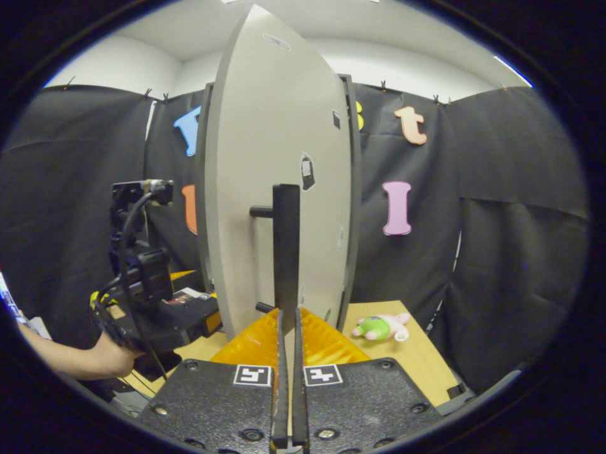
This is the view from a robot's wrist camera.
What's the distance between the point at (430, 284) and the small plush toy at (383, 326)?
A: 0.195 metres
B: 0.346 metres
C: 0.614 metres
C
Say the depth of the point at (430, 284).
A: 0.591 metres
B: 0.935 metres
B
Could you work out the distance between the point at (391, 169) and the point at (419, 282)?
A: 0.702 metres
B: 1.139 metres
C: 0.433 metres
A
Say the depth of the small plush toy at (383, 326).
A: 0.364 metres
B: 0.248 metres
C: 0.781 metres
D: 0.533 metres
D
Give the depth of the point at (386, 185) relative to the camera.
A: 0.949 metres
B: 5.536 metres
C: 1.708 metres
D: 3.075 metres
A
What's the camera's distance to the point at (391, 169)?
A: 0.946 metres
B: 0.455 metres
A
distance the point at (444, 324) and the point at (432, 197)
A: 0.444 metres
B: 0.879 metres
B
